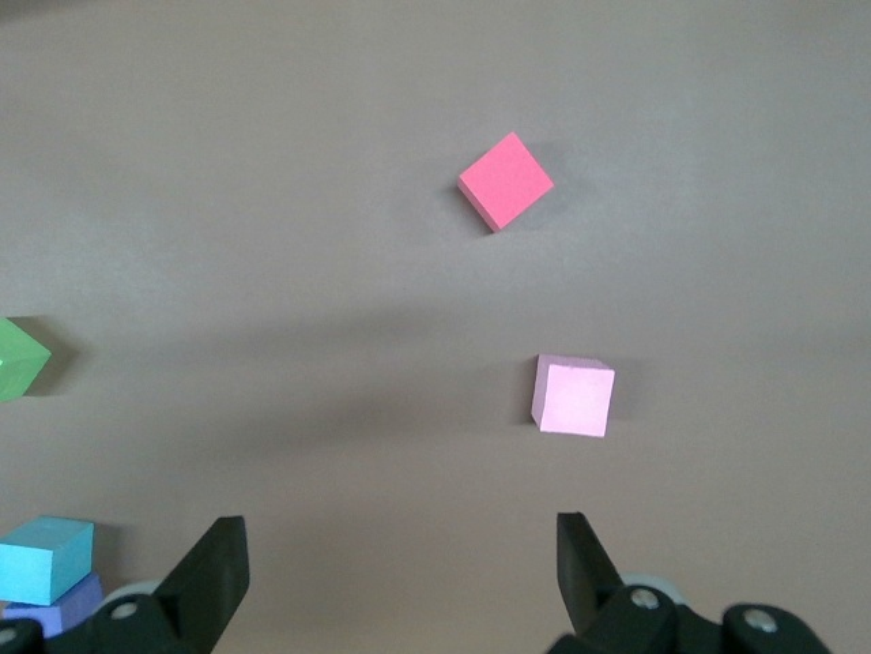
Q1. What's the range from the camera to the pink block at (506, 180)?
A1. 0.455 m

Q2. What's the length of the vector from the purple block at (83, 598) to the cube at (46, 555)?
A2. 0.074 m

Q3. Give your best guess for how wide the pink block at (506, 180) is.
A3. 0.065 m

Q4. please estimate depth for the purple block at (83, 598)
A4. 0.553 m

